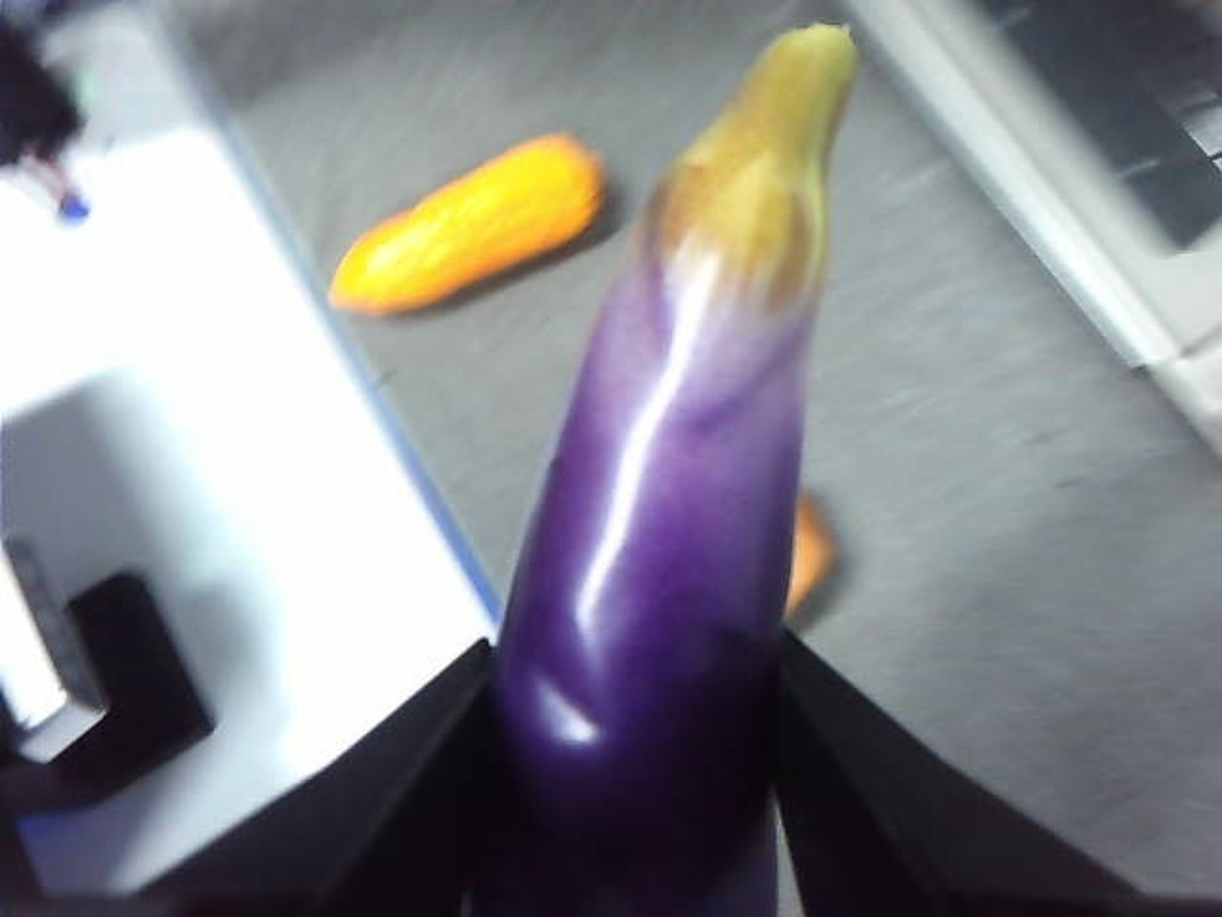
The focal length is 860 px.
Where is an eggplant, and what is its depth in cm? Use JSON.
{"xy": [638, 648], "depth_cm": 9.0}
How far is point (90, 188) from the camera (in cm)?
46.0
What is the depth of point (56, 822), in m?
0.379
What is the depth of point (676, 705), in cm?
9.1
